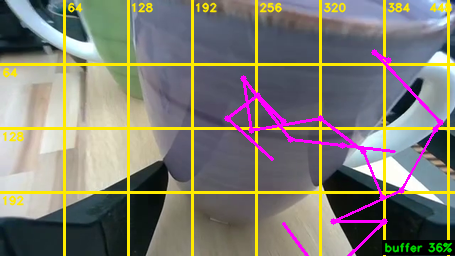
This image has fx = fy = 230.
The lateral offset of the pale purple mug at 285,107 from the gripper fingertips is 0.5 centimetres right.
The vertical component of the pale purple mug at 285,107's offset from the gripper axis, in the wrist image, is 4.0 centimetres up.
